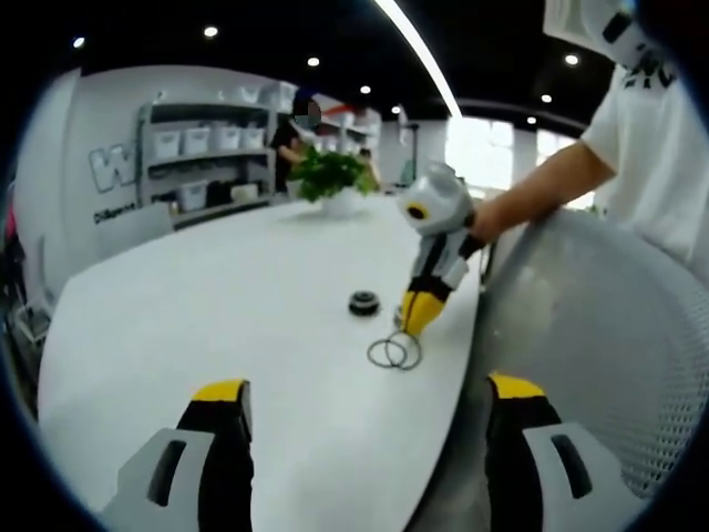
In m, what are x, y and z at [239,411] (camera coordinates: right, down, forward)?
(-0.048, 0.055, 0.072)

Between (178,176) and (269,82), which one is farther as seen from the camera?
(269,82)

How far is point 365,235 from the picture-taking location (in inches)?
27.97

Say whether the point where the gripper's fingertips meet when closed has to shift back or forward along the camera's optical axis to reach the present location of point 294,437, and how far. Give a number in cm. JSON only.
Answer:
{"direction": "forward", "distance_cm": 3.9}

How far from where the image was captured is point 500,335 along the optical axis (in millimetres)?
263

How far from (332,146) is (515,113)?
4.089m

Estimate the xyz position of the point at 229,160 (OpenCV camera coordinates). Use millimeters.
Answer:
(-1628, -1380, 2315)

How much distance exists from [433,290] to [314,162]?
83.0 centimetres

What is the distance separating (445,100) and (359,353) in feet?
15.615

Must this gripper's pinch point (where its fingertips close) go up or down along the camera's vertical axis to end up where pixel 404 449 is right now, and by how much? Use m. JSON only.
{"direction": "down", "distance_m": 0.084}

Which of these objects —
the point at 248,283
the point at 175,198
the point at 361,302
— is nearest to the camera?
the point at 361,302

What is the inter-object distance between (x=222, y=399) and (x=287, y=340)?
19.7 centimetres

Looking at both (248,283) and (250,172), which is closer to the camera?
(248,283)

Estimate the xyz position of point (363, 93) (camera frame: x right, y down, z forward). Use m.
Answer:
(0.029, -3.659, 3.797)

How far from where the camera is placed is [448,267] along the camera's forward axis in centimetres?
23.9

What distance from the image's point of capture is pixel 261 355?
24.1cm

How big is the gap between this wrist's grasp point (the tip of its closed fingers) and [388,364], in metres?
0.134

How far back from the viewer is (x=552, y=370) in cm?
14.4

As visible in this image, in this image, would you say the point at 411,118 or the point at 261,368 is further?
the point at 411,118

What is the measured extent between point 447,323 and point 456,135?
17.918ft

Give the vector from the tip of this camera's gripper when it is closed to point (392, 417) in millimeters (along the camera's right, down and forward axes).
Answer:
(23, 69, 62)

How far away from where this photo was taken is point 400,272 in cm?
46.2

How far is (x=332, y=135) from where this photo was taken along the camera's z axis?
11.090 feet

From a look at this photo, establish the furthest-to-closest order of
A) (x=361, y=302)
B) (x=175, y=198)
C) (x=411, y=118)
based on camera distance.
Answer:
(x=411, y=118), (x=175, y=198), (x=361, y=302)

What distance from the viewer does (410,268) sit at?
1.567ft

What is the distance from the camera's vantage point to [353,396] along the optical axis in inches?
7.88

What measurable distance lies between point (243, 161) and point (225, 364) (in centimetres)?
306.9
